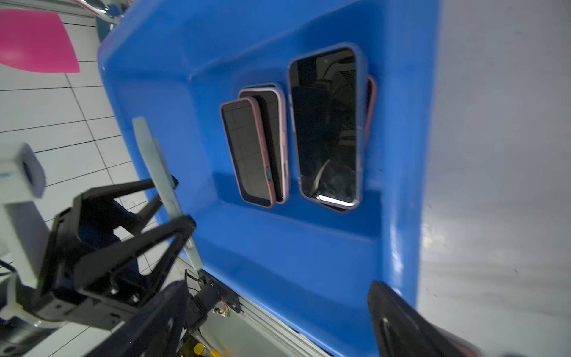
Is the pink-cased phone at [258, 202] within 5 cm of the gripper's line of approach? No.
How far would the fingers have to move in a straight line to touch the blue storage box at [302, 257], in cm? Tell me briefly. Around 17.5 cm to the blue storage box at [302, 257].
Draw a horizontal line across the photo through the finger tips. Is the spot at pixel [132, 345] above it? No.
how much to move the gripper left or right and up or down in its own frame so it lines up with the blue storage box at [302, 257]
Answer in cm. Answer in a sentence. The sideways and vertical offset from the gripper's axis to the blue storage box at [302, 257] is 2.9 cm to the right and 11.4 cm down.
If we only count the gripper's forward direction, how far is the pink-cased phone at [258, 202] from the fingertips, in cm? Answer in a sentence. It's 20.4 cm.
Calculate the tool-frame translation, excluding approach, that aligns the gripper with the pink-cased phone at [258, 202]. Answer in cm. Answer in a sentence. To line the gripper up with the pink-cased phone at [258, 202] in its own frame, it should move 3.4 cm to the left and 8.4 cm down.
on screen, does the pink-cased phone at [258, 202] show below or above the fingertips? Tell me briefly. In the image, the pink-cased phone at [258, 202] is above the fingertips.
